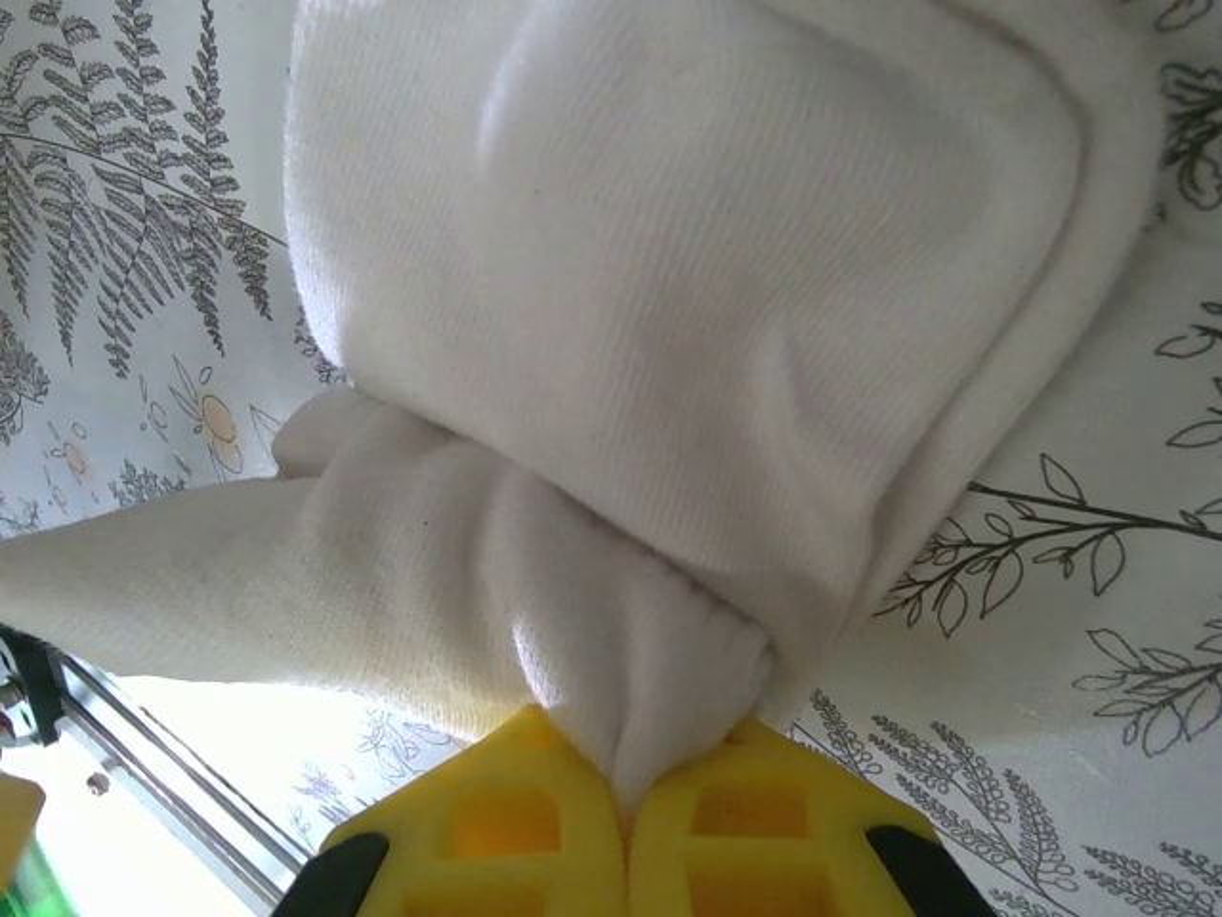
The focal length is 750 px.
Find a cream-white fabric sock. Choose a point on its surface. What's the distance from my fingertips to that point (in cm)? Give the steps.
Where the fingertips would meet: at (626, 742), depth ≈ 9.3 cm
Cream-white fabric sock: at (690, 291), depth ≈ 7.1 cm
Ahead = object depth - fingertip depth = 7.1 - 9.3 = -2.2 cm
Right of the fingertips ≈ 0.6 cm
Down from the fingertips ≈ -5.1 cm
Distance = sqrt(ahead^2 + right^2 + down^2) = sqrt((-2.2)^2 + 0.6^2 + (-5.1)^2) = 5.6 cm
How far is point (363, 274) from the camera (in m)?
0.085
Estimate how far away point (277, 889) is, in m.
0.251
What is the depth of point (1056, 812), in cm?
8.7
